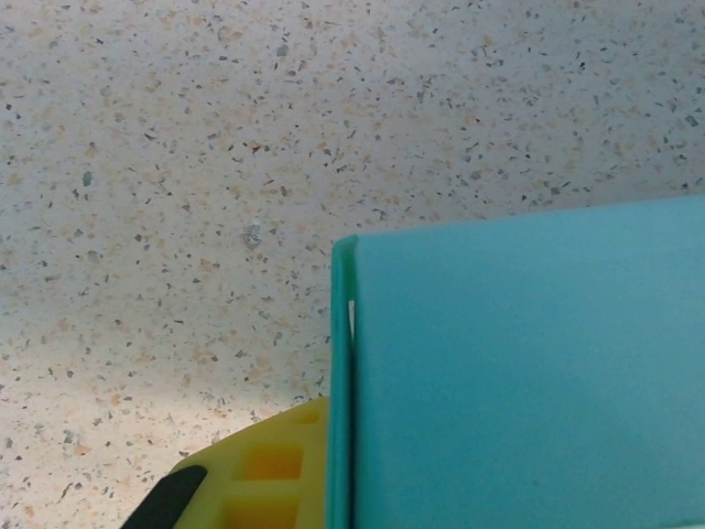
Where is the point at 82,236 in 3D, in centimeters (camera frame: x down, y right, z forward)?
(-1.0, -9.6, 15.1)

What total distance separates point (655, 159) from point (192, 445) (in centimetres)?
19.3

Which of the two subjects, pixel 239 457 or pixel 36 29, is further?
pixel 36 29

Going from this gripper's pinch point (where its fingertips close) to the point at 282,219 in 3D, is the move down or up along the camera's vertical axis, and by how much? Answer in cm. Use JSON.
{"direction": "up", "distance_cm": 5.0}

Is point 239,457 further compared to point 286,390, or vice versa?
point 286,390

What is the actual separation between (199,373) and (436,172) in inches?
4.27

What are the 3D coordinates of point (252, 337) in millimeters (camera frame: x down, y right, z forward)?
(25, -34, 147)

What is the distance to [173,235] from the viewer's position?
15.1 centimetres

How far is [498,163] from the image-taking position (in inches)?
6.10

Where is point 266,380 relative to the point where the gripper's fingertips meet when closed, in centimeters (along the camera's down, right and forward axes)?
(0.5, -3.1, 5.2)

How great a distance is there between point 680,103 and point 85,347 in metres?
0.23

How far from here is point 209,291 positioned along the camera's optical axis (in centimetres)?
14.9

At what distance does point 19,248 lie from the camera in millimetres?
151

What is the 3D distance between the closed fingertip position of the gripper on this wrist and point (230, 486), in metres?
0.04

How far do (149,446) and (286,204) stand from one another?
94 millimetres

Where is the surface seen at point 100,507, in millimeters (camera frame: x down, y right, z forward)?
(80, -83, 140)

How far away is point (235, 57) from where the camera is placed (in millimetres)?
160

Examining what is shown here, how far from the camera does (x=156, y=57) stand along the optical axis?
0.16m

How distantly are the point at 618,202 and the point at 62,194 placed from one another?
20.1 cm

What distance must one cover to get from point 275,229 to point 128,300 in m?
0.06

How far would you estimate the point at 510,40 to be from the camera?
161mm

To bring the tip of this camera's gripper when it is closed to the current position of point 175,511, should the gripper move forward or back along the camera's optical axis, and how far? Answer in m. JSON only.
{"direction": "back", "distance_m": 0.041}

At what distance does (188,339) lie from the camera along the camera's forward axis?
147mm

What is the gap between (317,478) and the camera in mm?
60
